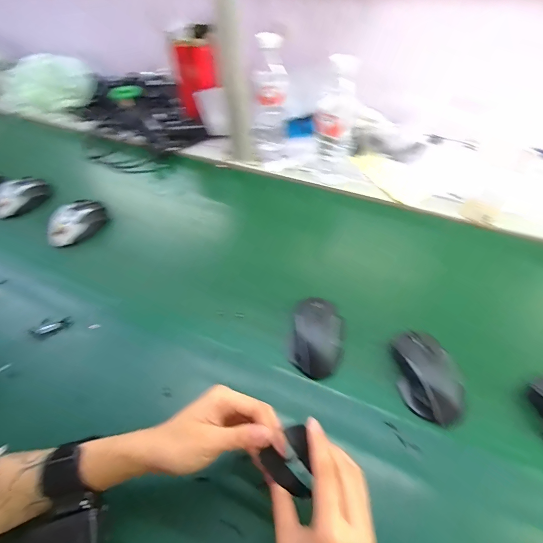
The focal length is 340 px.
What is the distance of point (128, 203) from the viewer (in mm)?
704

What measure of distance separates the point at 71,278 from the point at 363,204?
2.225ft

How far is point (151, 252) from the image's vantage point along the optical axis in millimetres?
671

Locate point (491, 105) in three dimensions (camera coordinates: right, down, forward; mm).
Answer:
(511, -386, 787)

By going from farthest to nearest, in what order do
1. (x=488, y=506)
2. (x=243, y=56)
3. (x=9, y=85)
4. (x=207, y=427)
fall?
(x=9, y=85) > (x=243, y=56) > (x=488, y=506) > (x=207, y=427)

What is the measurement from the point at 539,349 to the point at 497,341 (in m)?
0.077

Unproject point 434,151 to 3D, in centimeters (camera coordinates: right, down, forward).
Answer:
(38.9, -28.6, 80.6)

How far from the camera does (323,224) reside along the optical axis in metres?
0.890

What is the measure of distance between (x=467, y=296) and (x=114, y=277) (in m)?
0.779

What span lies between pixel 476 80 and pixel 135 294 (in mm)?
888

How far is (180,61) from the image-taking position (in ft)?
2.603

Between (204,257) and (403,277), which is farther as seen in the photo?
(403,277)

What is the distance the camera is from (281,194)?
860 millimetres

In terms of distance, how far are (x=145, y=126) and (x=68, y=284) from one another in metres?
0.448

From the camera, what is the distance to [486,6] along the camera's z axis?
694 mm

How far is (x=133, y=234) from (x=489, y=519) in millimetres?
652

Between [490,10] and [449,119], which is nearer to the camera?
[490,10]

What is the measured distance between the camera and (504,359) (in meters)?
0.739

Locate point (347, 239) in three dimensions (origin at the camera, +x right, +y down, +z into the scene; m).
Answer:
(0.203, -0.085, 0.900)

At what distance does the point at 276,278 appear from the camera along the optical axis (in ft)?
2.909

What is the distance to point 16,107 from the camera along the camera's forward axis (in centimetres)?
105.2

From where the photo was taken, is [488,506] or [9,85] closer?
[488,506]

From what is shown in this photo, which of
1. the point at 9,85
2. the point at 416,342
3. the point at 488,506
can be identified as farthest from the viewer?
the point at 9,85
